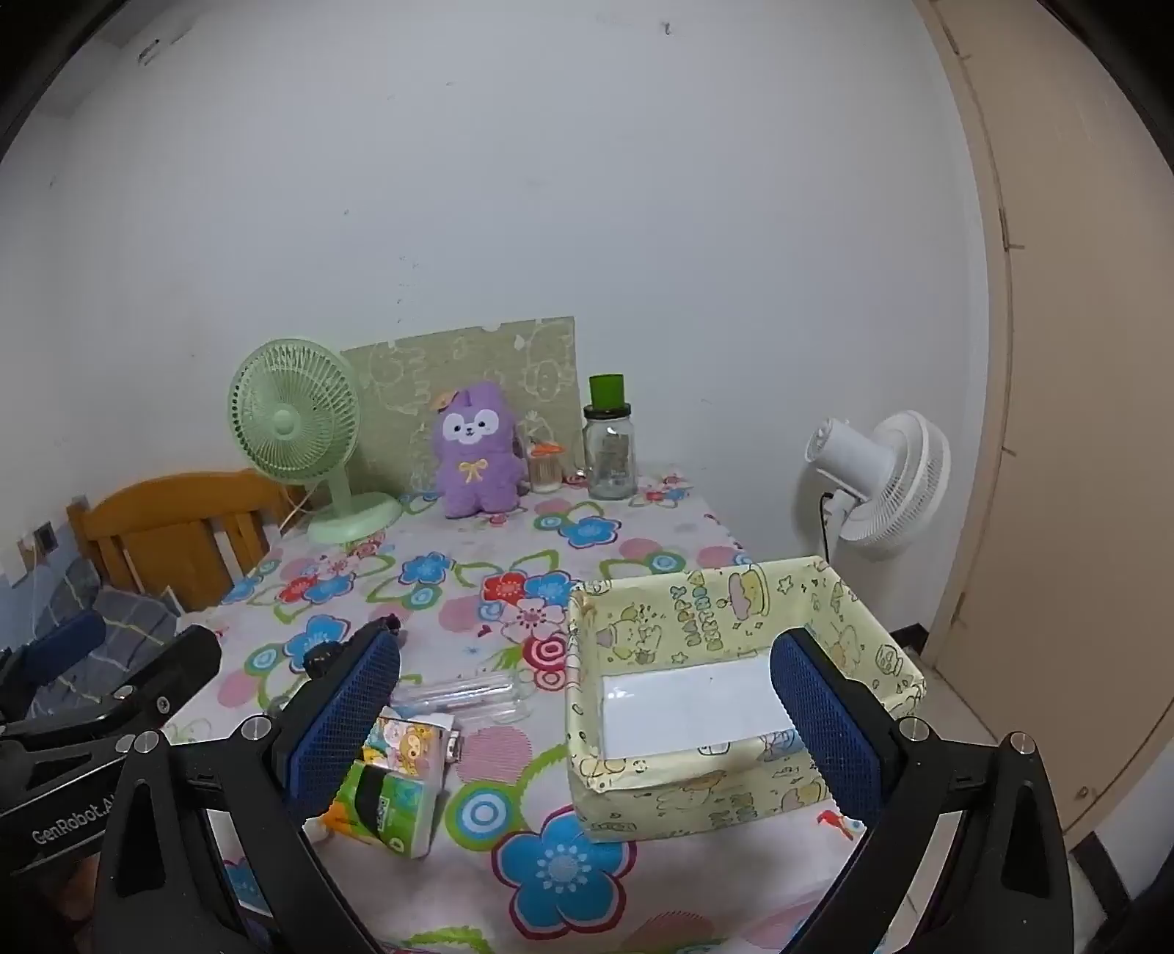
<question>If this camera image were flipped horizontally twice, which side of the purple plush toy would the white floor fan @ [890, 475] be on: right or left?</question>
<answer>right</answer>
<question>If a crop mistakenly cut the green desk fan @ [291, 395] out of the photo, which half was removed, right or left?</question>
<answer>left</answer>
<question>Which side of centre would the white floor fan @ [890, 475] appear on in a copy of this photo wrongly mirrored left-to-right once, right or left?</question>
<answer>left</answer>
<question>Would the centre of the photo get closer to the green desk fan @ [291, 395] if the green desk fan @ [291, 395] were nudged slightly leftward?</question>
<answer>no</answer>
